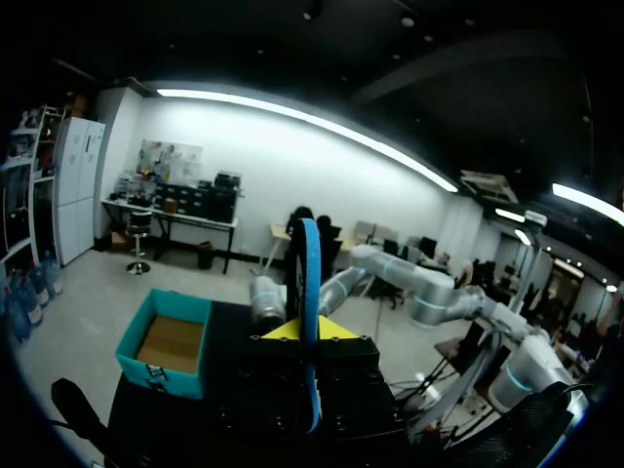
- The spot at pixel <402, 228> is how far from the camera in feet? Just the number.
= 13.4
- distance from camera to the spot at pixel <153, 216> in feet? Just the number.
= 8.8
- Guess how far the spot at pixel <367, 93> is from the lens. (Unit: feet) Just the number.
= 7.0
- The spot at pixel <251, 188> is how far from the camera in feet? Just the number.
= 10.1
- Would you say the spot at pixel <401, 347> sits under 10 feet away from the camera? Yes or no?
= yes
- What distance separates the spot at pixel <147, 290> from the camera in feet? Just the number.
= 5.7
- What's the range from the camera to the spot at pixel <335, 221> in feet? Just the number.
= 12.0
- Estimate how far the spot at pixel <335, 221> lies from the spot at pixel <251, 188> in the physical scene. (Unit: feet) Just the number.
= 5.2
